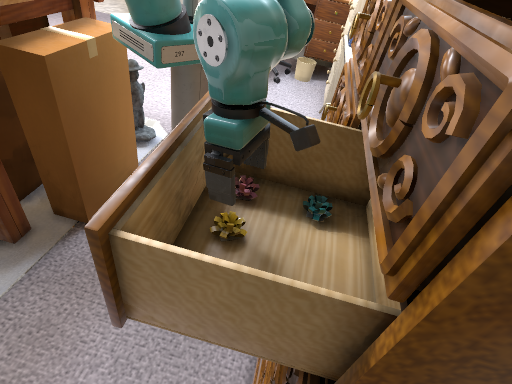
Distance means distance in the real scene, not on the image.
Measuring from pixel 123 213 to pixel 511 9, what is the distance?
577 millimetres

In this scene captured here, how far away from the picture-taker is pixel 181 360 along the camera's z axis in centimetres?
100.8

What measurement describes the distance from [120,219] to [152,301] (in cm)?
11.3

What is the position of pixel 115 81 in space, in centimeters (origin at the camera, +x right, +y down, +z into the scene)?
(-58.1, -45.7, 126.5)

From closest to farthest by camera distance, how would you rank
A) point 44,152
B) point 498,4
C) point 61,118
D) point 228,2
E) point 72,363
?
point 228,2
point 498,4
point 72,363
point 61,118
point 44,152

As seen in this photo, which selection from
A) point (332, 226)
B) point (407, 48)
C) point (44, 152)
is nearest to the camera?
point (407, 48)

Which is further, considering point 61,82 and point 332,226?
point 61,82

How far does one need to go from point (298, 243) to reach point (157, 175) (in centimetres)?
28.4

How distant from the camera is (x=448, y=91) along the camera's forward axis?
0.754 ft

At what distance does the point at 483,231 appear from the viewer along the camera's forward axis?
0.18 metres

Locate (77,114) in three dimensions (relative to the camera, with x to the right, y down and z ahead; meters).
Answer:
(-0.639, -0.277, 1.095)

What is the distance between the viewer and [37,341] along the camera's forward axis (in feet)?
3.22

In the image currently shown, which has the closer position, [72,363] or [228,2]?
[228,2]

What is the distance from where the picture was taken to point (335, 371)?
371 millimetres

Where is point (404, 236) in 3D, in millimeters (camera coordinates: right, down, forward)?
(109, 33, 226)

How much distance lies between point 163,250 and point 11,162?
1.38 m

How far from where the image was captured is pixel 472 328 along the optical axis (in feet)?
0.70

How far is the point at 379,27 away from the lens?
54.0cm

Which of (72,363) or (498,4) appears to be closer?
(498,4)

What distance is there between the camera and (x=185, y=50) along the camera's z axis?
3.063 ft

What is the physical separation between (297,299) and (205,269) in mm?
94

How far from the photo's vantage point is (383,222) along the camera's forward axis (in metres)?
0.28

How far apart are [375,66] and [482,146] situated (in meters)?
0.36
